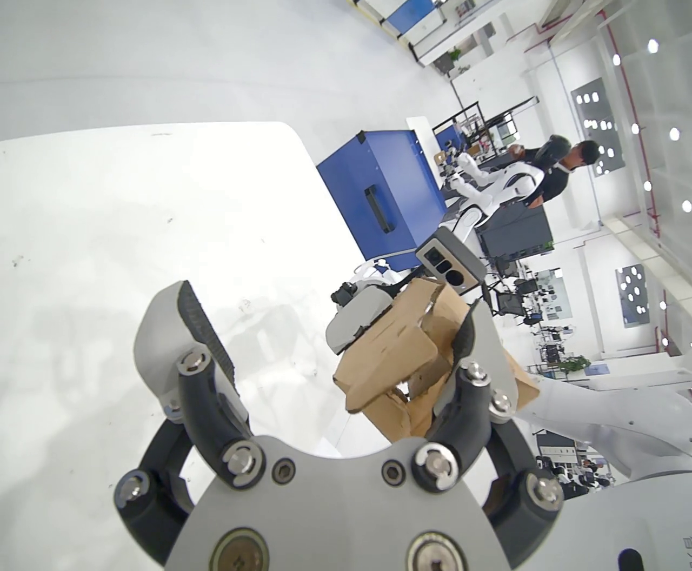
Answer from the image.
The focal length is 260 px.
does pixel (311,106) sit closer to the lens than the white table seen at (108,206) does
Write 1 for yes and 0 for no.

0

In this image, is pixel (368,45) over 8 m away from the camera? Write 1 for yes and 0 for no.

0

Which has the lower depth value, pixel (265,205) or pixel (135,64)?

Pixel (265,205) is the nearer one.

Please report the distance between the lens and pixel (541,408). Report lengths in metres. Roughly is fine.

Somewhere near 0.4 m.

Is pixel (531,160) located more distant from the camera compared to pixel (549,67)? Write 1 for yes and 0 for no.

0

